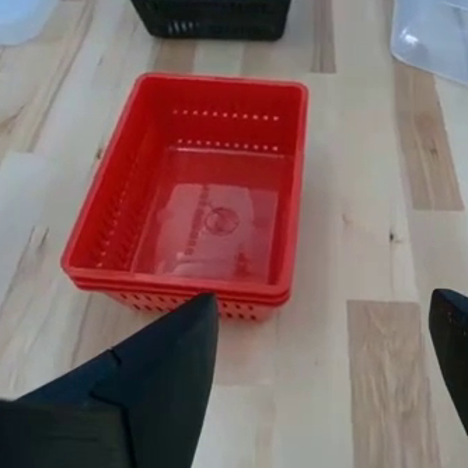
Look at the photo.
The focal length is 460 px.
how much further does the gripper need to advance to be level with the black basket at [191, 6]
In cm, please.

That'd be 35.8 cm.

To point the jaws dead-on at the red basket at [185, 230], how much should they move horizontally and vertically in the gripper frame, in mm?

The alignment correction needed for the red basket at [185, 230] in the tool frame is 77 mm to the left and 50 mm down.

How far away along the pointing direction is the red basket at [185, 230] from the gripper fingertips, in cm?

It's 19.8 cm.

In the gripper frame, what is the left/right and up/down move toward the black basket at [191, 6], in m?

Shift 0.093 m to the left and 0.109 m up.

